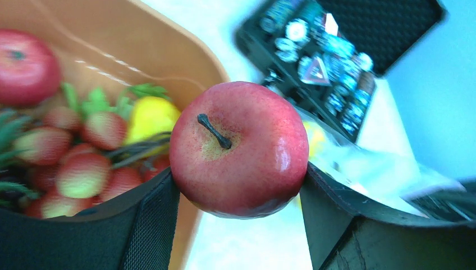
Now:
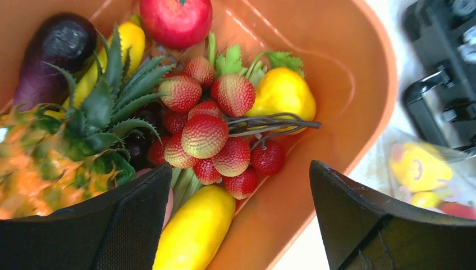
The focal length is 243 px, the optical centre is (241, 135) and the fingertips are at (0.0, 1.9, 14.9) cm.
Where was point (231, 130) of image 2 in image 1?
[115, 163]
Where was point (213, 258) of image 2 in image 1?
out of view
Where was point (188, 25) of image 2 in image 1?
[33, 78]
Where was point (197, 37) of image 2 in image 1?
[49, 88]
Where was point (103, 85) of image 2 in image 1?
out of view
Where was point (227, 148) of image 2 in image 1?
[114, 179]
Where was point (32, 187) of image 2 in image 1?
out of view
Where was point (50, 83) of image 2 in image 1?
out of view
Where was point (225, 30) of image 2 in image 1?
[82, 78]
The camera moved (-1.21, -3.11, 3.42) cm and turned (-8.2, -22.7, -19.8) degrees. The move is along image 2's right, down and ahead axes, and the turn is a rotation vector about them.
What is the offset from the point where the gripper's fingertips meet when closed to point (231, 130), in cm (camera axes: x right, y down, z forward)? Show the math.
Match in image 1: (115, 163)
Lens distortion: small
Without the rotation = (115, 163) rotated by (8.2, 22.7, 19.8) degrees = (223, 103)
Parallax in y = 103 − 130 = -27 px
Pixels from centre = 103 − 135 = -32 px
Depth = (focal length × move down − pixels from centre × move ahead) / parallax = (243 × (-3.11) − (-32) × 3.42) / (-27) = (-755.73 − (-109.44)) / (-27) = -646.29 / (-27) = 23.9 cm
Right of the camera = (x − centre x) × depth / focal length = (231 − 241) × 23.9 / 243 = -1.0 cm
Down from the camera = (y − centre y) × depth / focal length = (130 − 135) × 23.9 / 243 = -0.5 cm
From the fingertips = (right, down, depth) − fingertips = (-1.0, -0.5, 23.9) − (0.0, 1.9, 14.9) = (-1.0, -2.4, 9.0) cm
If I closed now, would that point be between the fingertips? no
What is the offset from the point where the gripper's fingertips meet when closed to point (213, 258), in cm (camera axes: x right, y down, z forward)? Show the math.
Match in image 1: out of view, so can't triangulate
Estimated depth ≈ 23.2 cm
Right of the camera = (x − centre x) × depth / focal length = (213 − 241) × 23.2 / 243 = -2.7 cm
Down from the camera = (y − centre y) × depth / focal length = (258 − 135) × 23.2 / 243 = 11.7 cm
From the fingertips = (right, down, depth) − fingertips = (-2.7, 11.7, 23.2) − (0.0, 1.9, 14.9) = (-2.7, 9.8, 8.3) cm
If I closed now, would that point be between the fingertips? no
